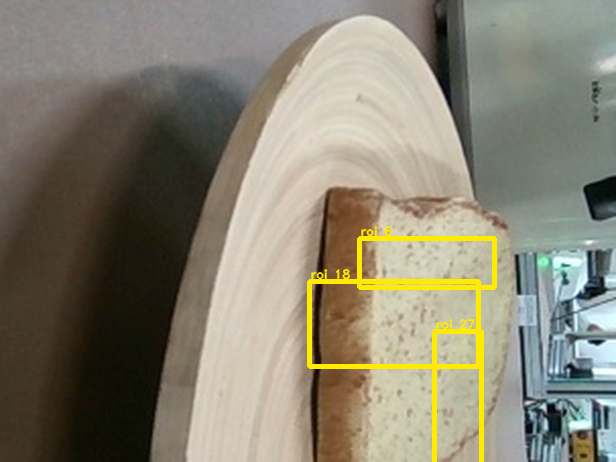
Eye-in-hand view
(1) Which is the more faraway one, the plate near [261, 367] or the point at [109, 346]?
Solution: plate near [261, 367]
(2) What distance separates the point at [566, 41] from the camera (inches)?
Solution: 26.6
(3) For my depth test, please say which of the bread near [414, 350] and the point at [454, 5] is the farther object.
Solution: point at [454, 5]
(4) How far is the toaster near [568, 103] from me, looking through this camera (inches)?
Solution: 26.8
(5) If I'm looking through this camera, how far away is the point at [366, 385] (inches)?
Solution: 9.8
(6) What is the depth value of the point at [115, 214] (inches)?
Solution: 7.6
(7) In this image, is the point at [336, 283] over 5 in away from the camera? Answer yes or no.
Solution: yes
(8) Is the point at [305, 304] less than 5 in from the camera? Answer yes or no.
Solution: no
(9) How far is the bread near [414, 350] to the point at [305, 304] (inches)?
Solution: 2.0
